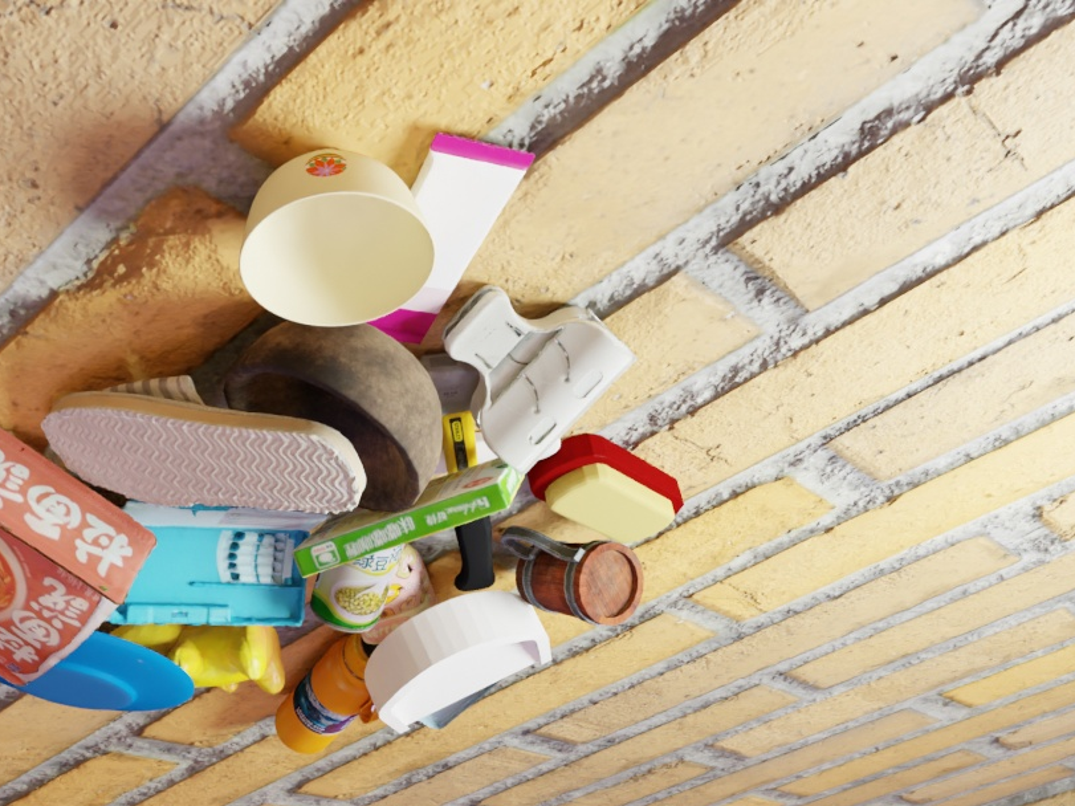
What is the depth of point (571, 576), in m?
1.139
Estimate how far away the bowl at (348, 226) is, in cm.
74.8
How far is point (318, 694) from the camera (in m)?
1.345
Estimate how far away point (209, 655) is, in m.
1.185
